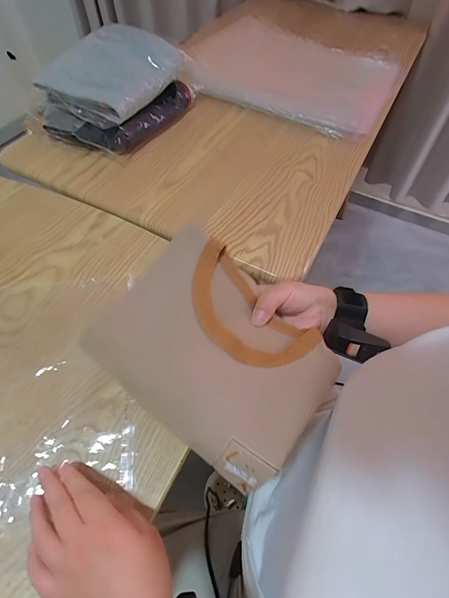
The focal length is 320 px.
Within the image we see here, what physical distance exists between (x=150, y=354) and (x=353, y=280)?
1212 millimetres

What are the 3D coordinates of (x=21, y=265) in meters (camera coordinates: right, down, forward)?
(-0.281, -0.047, 0.438)

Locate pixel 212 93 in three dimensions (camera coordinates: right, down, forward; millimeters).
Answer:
(-26, -447, 686)

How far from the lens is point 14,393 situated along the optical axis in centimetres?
34.6

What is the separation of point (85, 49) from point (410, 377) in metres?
0.716

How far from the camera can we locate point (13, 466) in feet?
1.013

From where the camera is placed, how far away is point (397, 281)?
1.356m

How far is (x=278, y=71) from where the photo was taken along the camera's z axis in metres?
0.772

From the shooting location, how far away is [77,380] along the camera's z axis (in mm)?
354

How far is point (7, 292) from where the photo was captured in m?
0.413

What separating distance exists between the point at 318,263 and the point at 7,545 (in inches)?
50.35

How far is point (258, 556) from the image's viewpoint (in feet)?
1.082

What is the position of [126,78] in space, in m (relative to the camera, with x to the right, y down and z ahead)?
(-0.165, -0.370, 0.530)

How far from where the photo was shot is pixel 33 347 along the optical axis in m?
0.374

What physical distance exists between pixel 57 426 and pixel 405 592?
31.5 centimetres

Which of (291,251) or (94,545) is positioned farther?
(291,251)

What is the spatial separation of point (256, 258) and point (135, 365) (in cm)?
23.7

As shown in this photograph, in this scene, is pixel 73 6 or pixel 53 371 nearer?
pixel 53 371

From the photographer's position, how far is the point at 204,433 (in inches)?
10.79

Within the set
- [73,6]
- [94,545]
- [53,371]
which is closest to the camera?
[94,545]

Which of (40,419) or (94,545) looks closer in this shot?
(94,545)

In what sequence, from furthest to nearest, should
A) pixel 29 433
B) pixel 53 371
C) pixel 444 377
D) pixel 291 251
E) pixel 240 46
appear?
pixel 240 46
pixel 291 251
pixel 53 371
pixel 29 433
pixel 444 377

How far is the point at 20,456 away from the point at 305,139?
2.165ft
